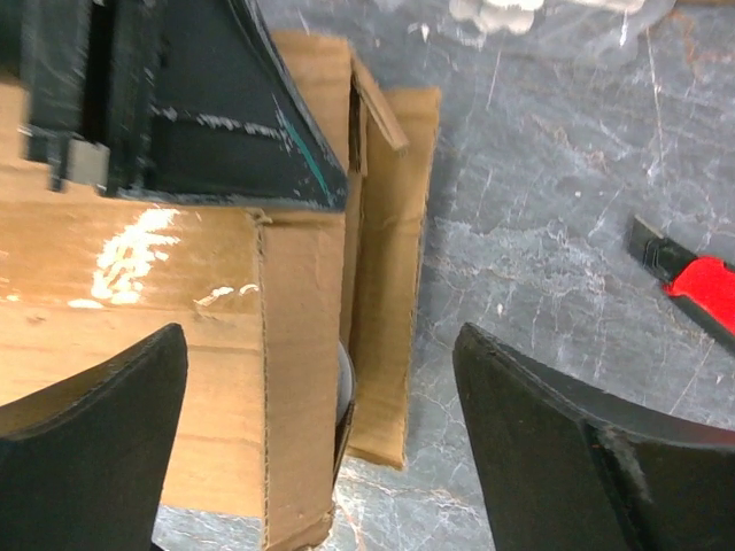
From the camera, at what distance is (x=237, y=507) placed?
8.07 inches

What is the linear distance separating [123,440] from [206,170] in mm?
79

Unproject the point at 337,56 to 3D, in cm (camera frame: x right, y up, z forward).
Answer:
(-1.1, 7.6, 17.1)

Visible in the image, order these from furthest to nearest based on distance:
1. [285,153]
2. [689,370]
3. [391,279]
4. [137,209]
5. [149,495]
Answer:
1. [689,370]
2. [391,279]
3. [137,209]
4. [285,153]
5. [149,495]

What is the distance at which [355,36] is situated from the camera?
0.910ft

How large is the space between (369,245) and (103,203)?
12.2cm

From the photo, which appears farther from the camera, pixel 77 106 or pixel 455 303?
pixel 455 303

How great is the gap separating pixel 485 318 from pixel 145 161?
203 mm

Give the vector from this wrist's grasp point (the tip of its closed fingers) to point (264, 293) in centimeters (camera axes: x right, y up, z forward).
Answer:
(-2.1, 1.1, 1.8)

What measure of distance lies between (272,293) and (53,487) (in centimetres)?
10.2

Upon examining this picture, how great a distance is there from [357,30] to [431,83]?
2.01 inches

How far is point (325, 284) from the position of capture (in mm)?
185

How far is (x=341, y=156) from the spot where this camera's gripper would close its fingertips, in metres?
0.069

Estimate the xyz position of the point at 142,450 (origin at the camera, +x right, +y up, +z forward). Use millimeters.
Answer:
(-51, -40, 108)

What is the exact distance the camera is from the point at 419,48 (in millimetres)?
277

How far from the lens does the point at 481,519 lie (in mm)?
276

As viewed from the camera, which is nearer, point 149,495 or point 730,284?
point 149,495

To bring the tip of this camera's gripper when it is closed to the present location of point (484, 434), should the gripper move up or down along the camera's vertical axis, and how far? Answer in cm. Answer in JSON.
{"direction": "down", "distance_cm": 2.2}

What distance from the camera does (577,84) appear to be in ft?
0.906

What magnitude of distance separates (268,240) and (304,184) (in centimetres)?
2.3

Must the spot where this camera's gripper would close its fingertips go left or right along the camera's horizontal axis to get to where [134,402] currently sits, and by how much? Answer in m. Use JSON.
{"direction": "left", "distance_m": 0.036}

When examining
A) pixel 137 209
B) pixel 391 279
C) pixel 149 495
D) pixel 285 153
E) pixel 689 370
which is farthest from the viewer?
pixel 689 370

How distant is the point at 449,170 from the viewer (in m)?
0.277

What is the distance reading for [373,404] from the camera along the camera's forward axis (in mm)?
263

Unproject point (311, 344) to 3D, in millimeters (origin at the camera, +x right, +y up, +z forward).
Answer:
(-21, -26, 184)

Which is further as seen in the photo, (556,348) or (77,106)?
(556,348)

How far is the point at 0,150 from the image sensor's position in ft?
0.597
